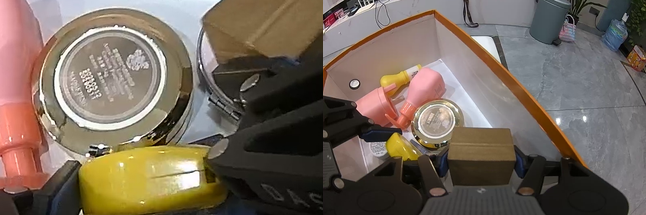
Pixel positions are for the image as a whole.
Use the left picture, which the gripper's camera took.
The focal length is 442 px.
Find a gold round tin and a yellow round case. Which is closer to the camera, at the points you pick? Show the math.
Gold round tin: pixel (117, 80), depth: about 19.3 cm
Yellow round case: pixel (149, 183), depth: about 12.4 cm
Depths: 12.4 < 19.3
Closer: yellow round case
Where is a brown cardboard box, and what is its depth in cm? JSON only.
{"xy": [297, 3], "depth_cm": 14.8}
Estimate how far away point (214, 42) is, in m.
0.162
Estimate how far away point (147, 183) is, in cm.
12.5
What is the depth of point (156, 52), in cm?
19.8
